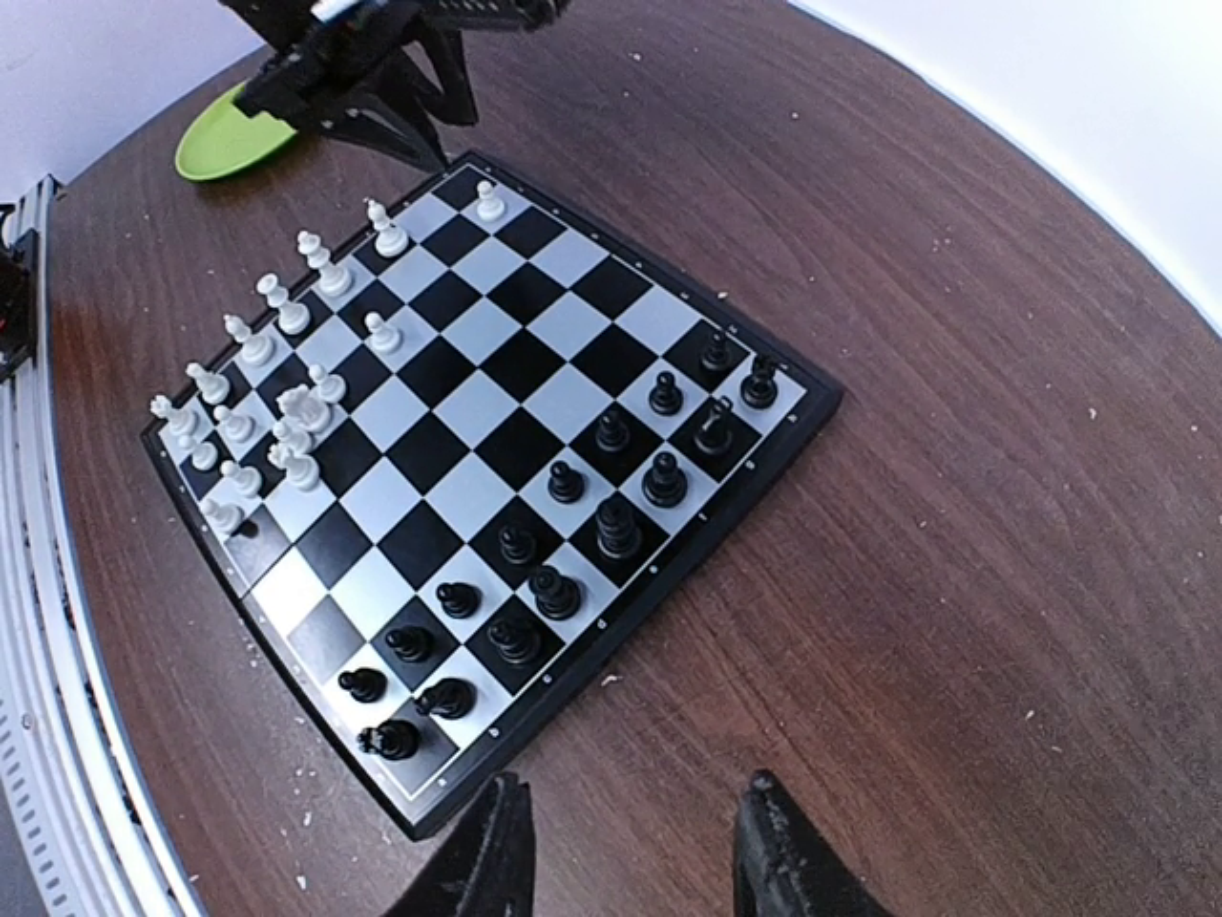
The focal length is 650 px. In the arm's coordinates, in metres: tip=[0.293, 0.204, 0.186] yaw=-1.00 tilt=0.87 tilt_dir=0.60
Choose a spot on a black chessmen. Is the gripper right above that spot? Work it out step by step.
Black chessmen: at (663, 486)
Going straight down, the gripper lands at: (648, 770)
Gap right in the picture: about 0.009 m
Gap up in the picture: about 0.116 m
Picture right, in the arm's axes = (cos(yaw), sin(yaw)) = (cos(-1.00), sin(-1.00)) = (0.540, -0.841)
Picture up, in the arm's axes = (-sin(yaw), cos(yaw)) = (0.841, 0.540)
Move = gap right * picture right + gap up * picture up = 0.009 * (0.540, -0.841) + 0.116 * (0.841, 0.540) = (0.102, 0.055) m
New position = tip + move = (0.293, 0.204) + (0.102, 0.055) = (0.395, 0.259) m
Distance to move = sqrt(0.102^2 + 0.055^2) = 0.116 m
Lined up (within 0.02 m)? 0.116 >= 0.02, so no
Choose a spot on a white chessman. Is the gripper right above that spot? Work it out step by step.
White chessman: at (333, 276)
Going straight down, the gripper lands at: (648, 770)
Gap right in the picture: about -0.168 m
Gap up in the picture: about 0.248 m
Picture right, in the arm's axes = (cos(yaw), sin(yaw)) = (cos(-1.00), sin(-1.00)) = (0.540, -0.841)
Picture up, in the arm's axes = (-sin(yaw), cos(yaw)) = (0.841, 0.540)
Move = gap right * picture right + gap up * picture up = -0.168 * (0.540, -0.841) + 0.248 * (0.841, 0.540) = (0.118, 0.275) m
New position = tip + move = (0.293, 0.204) + (0.118, 0.275) = (0.411, 0.479) m
Distance to move = sqrt(0.118^2 + 0.275^2) = 0.299 m
Lined up (within 0.02 m)? 0.299 >= 0.02, so no
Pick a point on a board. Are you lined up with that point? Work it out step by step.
Board: at (537, 319)
Going straight down, the gripper lands at: (648, 770)
Gap right in the picture: about -0.049 m
Gap up in the picture: about 0.214 m
Picture right, in the arm's axes = (cos(yaw), sin(yaw)) = (cos(-1.00), sin(-1.00)) = (0.540, -0.841)
Picture up, in the arm's axes = (-sin(yaw), cos(yaw)) = (0.841, 0.540)
Move = gap right * picture right + gap up * picture up = -0.049 * (0.540, -0.841) + 0.214 * (0.841, 0.540) = (0.154, 0.157) m
New position = tip + move = (0.293, 0.204) + (0.154, 0.157) = (0.447, 0.361) m
Distance to move = sqrt(0.154^2 + 0.157^2) = 0.220 m
Lined up (within 0.02 m)? 0.220 >= 0.02, so no
